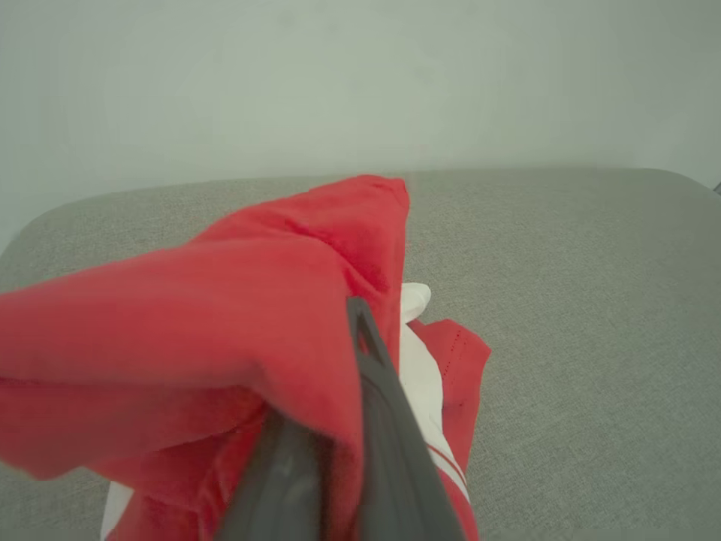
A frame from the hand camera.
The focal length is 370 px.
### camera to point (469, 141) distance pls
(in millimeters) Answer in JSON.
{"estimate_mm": 473}

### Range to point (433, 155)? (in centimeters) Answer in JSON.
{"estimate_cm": 47.5}

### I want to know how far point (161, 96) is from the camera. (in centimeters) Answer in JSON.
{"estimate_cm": 34.2}

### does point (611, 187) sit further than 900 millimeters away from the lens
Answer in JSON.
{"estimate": false}

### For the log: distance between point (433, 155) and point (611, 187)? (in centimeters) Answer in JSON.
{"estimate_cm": 22.0}

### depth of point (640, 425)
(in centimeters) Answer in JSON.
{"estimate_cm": 22.6}

